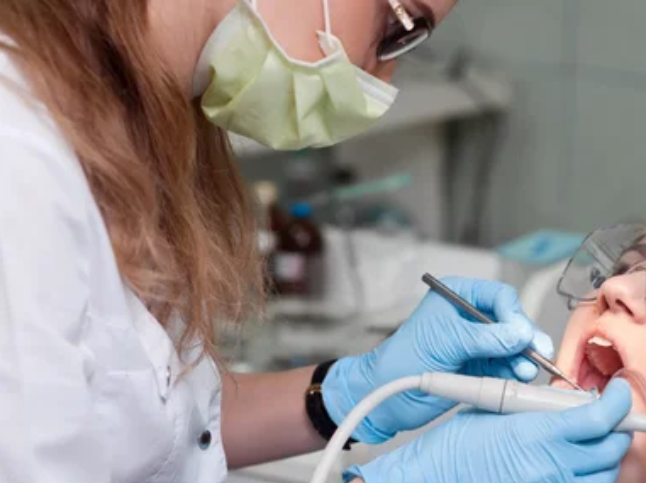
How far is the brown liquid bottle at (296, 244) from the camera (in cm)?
257.2
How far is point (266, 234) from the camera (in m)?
2.617
